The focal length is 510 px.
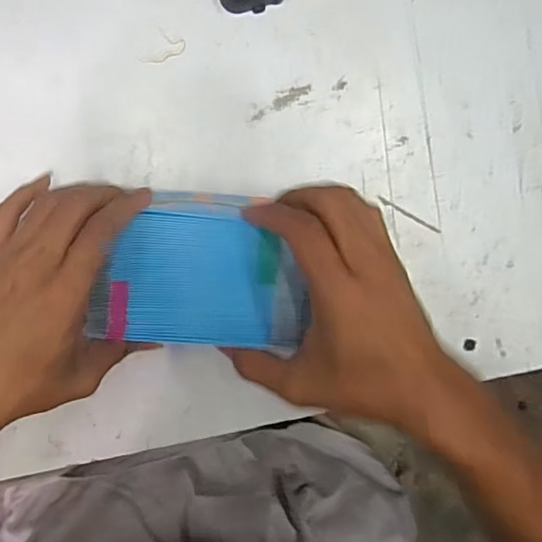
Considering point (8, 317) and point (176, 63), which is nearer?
point (8, 317)

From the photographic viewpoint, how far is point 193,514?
1.332ft

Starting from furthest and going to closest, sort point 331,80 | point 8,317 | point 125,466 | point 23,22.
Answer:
point 125,466 > point 331,80 > point 23,22 > point 8,317

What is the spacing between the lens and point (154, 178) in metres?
0.365

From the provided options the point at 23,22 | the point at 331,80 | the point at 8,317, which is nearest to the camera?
the point at 8,317

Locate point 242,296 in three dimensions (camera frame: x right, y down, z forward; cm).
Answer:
(-2.1, 1.4, 31.4)

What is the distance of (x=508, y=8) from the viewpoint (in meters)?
0.419

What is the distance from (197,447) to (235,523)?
0.064m

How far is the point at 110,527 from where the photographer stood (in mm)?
402

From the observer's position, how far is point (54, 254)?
251 mm

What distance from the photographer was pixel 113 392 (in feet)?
1.216

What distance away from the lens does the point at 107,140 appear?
1.165 feet

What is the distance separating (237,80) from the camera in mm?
375

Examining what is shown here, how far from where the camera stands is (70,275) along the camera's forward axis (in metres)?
0.253

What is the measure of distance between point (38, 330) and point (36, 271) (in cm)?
3.1

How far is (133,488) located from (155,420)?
0.260 ft

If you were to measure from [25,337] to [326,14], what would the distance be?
316 mm

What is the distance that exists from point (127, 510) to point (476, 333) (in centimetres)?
29.6

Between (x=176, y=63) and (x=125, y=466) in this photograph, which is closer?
(x=176, y=63)

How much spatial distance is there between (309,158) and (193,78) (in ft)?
0.346

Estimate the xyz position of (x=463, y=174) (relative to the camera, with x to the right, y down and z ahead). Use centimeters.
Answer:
(13.5, -7.4, 41.8)

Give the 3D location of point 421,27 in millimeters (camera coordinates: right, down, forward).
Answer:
(107, -184, 403)

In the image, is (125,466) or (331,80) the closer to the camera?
(331,80)
